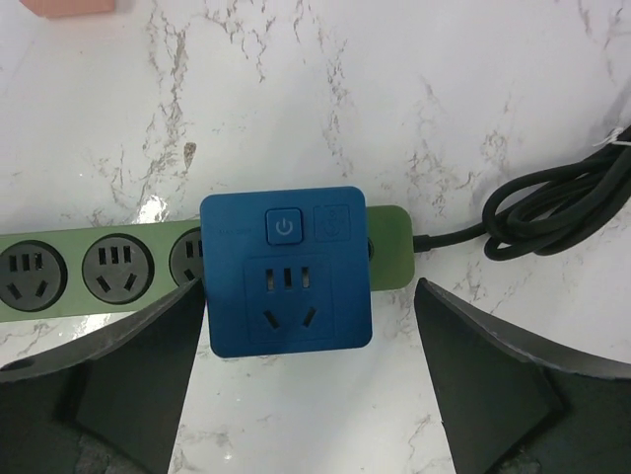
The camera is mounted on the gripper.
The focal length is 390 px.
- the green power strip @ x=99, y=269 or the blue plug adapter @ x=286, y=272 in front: blue plug adapter
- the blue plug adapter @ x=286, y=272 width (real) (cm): 6
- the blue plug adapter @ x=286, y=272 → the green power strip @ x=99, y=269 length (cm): 12
